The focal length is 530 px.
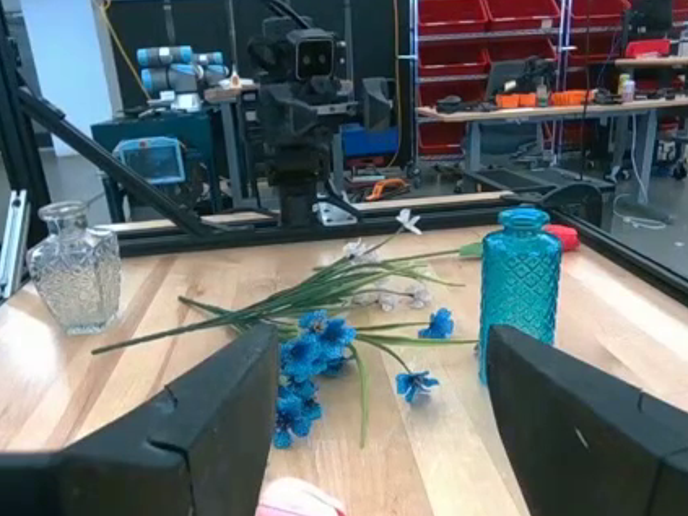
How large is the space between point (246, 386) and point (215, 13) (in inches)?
185.74

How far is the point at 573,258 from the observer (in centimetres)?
63.0

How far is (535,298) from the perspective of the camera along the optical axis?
36.4 centimetres

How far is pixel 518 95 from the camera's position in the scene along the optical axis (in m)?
3.089

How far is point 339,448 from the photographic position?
34.8 centimetres

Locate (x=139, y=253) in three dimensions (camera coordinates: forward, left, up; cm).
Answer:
(72.5, 28.5, 0.7)

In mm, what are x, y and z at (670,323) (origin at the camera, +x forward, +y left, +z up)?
(476, -295, -59)

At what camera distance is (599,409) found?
0.231 feet

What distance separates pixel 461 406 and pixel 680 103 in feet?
10.872

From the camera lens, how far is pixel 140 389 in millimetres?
422

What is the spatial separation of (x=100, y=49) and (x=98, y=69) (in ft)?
0.528

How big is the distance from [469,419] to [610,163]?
385.0 centimetres

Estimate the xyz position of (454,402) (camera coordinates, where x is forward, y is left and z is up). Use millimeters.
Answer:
(388, -81, -106)

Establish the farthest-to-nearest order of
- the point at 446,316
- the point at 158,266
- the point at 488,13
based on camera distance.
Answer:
1. the point at 488,13
2. the point at 158,266
3. the point at 446,316

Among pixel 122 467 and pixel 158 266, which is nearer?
pixel 122 467

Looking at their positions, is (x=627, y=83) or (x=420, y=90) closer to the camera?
(x=627, y=83)

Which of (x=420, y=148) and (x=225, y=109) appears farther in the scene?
(x=420, y=148)

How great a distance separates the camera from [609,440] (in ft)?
0.219

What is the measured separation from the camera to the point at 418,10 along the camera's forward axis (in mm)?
3523

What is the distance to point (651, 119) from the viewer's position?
10.818 feet

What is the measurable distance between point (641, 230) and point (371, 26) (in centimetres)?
239.9

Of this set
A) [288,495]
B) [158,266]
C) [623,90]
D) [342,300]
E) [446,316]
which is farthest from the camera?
[623,90]
